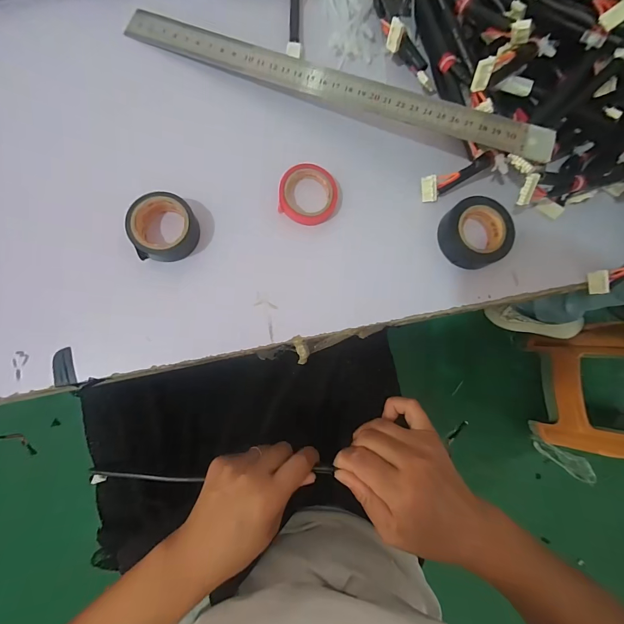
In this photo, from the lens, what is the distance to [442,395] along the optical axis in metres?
1.046

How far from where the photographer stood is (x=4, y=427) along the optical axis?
3.950ft

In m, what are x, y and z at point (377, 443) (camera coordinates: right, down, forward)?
(0.052, 0.105, 0.261)

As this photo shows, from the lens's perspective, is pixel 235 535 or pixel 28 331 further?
pixel 28 331

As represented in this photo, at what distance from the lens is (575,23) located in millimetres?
222

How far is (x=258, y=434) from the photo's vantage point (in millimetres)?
416

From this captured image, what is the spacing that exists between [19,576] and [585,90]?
2.144 metres

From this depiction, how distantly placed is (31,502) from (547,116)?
1946 mm

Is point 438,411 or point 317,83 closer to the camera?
point 317,83

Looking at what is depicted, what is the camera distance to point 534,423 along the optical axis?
1029 mm

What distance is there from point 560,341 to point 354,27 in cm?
100.2

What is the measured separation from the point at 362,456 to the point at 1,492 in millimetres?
1666

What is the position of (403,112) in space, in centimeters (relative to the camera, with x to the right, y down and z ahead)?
(6.6, -14.4, 23.7)

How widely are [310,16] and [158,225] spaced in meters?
0.217

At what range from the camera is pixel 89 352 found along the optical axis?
330mm

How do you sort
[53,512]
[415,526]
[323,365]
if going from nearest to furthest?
1. [415,526]
2. [323,365]
3. [53,512]

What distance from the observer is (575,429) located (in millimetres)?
874

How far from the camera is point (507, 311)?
98.8 cm

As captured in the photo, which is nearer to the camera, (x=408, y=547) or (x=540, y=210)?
(x=408, y=547)

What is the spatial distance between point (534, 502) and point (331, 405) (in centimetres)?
105.4

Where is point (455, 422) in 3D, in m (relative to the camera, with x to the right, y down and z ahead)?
(0.456, 0.352, 1.044)

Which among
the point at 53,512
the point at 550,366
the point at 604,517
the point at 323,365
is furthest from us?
the point at 53,512

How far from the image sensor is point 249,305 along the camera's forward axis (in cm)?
42.6
